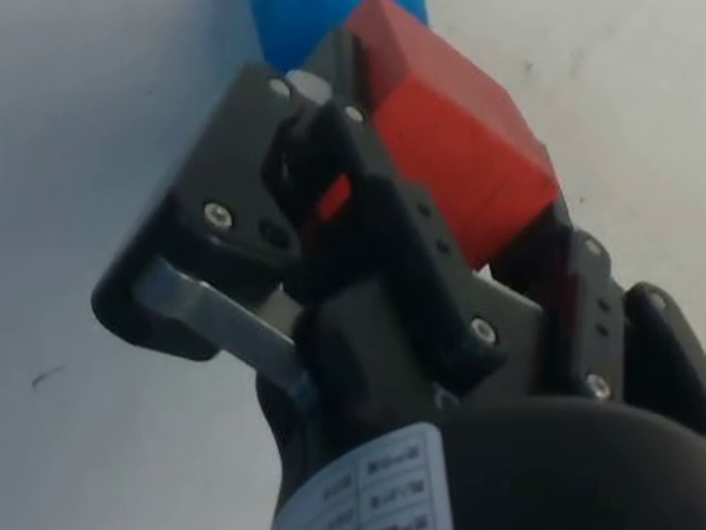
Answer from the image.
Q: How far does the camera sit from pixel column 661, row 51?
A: About 38.4 centimeters.
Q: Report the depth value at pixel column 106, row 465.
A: About 44.7 centimeters.
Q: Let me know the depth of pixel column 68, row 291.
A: About 39.6 centimeters.
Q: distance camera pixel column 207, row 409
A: About 43.9 centimeters.
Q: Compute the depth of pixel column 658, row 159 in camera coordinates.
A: About 41.0 centimeters.
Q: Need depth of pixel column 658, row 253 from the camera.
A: About 43.5 centimeters.
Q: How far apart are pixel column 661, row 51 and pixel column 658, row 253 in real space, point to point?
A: About 9.1 centimeters.
